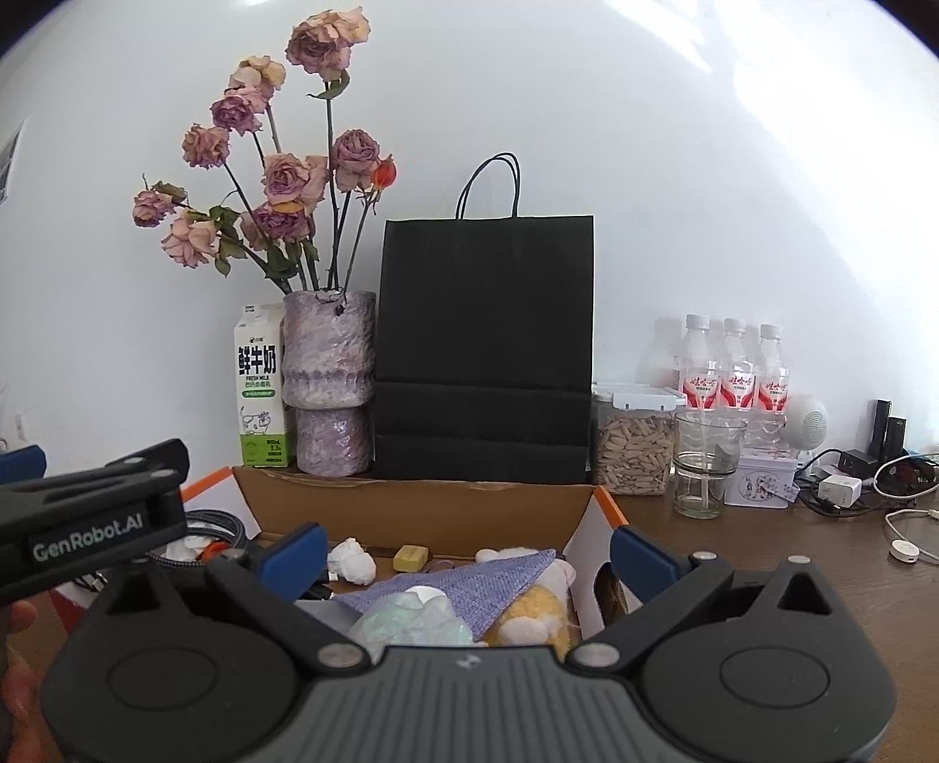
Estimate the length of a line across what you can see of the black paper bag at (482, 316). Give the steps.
Real size ≈ 24.9 cm
Edge pixels: (379, 314), (592, 320)
Apparent size = √((592 − 379)² + (320 − 314)²) = 213 px
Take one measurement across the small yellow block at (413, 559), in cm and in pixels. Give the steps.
Real size ≈ 3.0 cm
Edge pixels: (392, 559), (429, 559)
Apparent size = 429 − 392 = 37 px
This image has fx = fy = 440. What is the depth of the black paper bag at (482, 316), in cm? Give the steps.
Depth = focal length × real size ÷ apparent size = 440 × 24.9 ÷ 213 = 51.4 cm
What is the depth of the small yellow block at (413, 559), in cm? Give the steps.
Depth = focal length × real size ÷ apparent size = 440 × 3.0 ÷ 37 = 35.7 cm
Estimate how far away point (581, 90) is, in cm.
49.9
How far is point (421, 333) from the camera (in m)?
0.507
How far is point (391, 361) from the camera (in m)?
0.515
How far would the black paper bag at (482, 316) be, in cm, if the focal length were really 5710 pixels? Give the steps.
Depth = focal length × real size ÷ apparent size = 5710 × 24.9 ÷ 213 = 667.5 cm
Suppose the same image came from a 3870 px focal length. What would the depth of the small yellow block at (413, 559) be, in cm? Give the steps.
Depth = focal length × real size ÷ apparent size = 3870 × 3.0 ÷ 37 = 313.8 cm
